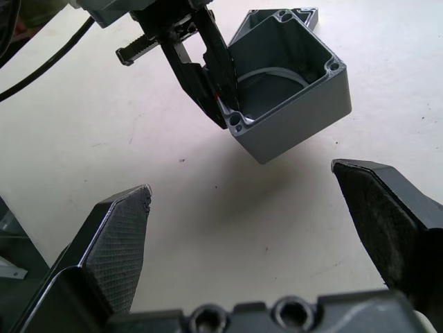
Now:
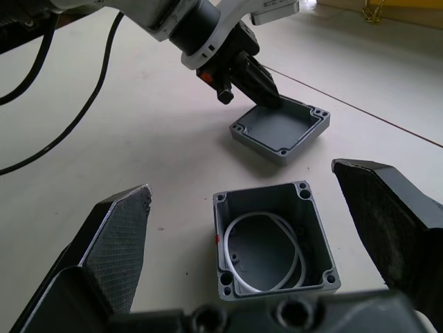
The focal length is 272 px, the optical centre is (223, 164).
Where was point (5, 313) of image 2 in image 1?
hidden
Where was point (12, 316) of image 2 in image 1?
hidden
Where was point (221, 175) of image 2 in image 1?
hidden
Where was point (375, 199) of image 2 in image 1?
on the gripper
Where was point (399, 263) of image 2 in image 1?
on the gripper
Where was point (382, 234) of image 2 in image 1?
on the gripper
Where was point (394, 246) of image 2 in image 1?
on the gripper
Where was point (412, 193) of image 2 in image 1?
on the gripper
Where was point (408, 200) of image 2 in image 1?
on the gripper
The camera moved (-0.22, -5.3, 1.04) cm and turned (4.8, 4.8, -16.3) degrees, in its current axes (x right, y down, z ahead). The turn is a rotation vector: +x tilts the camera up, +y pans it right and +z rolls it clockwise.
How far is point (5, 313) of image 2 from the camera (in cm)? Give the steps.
Same point in image 1: hidden, so can't triangulate
Estimated depth ≈ 19.7 cm
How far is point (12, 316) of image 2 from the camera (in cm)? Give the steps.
Same point in image 1: hidden, so can't triangulate
Estimated depth ≈ 19.6 cm
